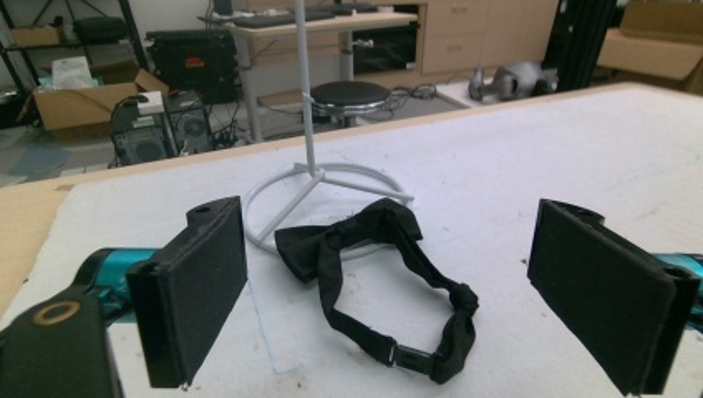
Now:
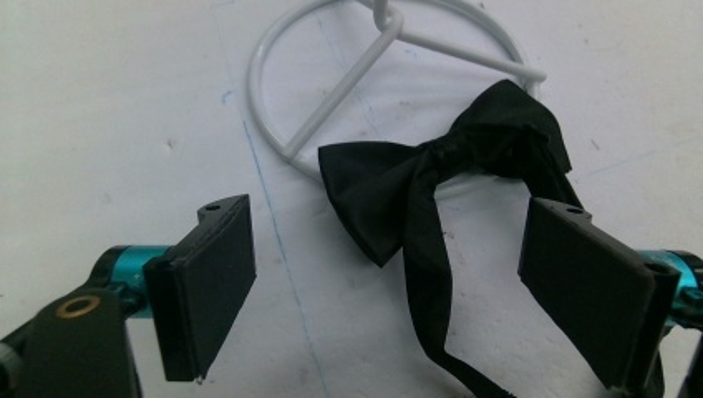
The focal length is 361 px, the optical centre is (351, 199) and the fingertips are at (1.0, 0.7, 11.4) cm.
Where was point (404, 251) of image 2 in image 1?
[317, 272]
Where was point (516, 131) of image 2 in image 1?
[381, 212]
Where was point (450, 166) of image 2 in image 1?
[349, 236]
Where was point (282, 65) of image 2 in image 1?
[261, 203]
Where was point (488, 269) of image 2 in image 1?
[376, 292]
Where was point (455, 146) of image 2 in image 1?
[351, 225]
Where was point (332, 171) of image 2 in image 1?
[281, 240]
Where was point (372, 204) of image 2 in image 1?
[302, 253]
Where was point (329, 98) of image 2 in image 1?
[283, 210]
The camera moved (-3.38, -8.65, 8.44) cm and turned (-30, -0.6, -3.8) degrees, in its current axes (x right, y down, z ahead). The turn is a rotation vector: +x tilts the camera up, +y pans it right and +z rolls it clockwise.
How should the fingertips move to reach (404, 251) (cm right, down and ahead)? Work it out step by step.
Same point in image 1: (317, 272)
Lens distortion: small
Corrected for the turn = (317, 272) rotated by (30, 0.6, 3.8) degrees = (321, 75)
Shift in y = 75 - 251 = -176 px
Pixels from centre = 75 - 199 = -124 px
Depth = (focal length * move down - pixels from centre * move ahead) / shift = (361 * (-8.65) - (-124) * 8.44) / (-176) = (-3122.65 - (-1046.56)) / (-176) = -2076.09 / (-176) = 11.8 cm
Right of the camera = (x - centre x) * depth / focal length = (404 - 351) * 11.8 / 361 = 1.7 cm
Down from the camera = (y - centre y) * depth / focal length = (251 - 199) * 11.8 / 361 = 1.7 cm
Offset = (right, down, depth) - fingertips = (1.7, 1.7, 11.8) - (1.0, 0.7, 11.4) = (0.7, 1.0, 0.4) cm
Between the fingers? maybe
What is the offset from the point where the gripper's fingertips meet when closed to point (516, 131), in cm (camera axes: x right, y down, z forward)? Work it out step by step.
Same point in image 1: (381, 212)
Lens distortion: small
Corrected for the turn = (381, 212) rotated by (30, 0.6, 3.8) degrees = (395, 10)
Shift in x = 395 - 516 = -121 px
Pixels from centre = 395 - 351 = 44 px
Depth = (focal length * move right - pixels from centre * move ahead) / shift = (361 * (-3.38) - 44 * 8.44) / (-121) = (-1220.18 - 371.36) / (-121) = -1591.54 / (-121) = 13.2 cm
Right of the camera = (x - centre x) * depth / focal length = (516 - 351) * 13.2 / 361 = 6.0 cm
Down from the camera = (y - centre y) * depth / focal length = (131 - 199) * 13.2 / 361 = -2.5 cm
Offset = (right, down, depth) - fingertips = (6.0, -2.5, 13.2) - (1.0, 0.7, 11.4) = (5.0, -3.2, 1.8) cm
Between the fingers? no
